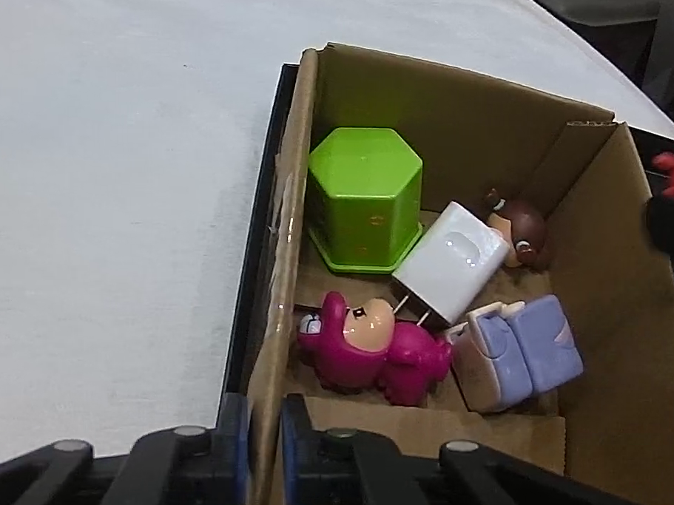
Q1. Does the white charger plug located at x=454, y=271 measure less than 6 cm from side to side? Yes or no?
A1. yes

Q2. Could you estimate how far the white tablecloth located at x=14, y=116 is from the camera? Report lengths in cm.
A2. 34.4 cm

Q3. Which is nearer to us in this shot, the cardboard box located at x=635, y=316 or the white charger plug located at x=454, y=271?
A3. the cardboard box

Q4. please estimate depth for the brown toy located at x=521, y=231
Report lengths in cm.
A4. 26.1 cm

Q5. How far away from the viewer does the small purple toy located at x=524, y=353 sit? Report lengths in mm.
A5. 213 mm

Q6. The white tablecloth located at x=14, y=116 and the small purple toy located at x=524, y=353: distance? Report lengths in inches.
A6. 13.6 in

